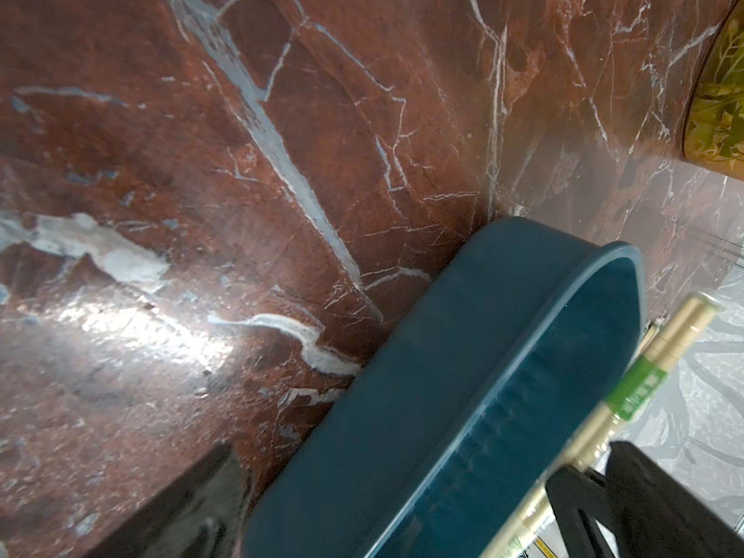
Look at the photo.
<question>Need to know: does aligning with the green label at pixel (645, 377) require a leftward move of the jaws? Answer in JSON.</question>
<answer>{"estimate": false}</answer>
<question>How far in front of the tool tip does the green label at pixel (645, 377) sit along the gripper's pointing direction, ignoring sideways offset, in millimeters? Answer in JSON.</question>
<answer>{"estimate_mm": 56}</answer>
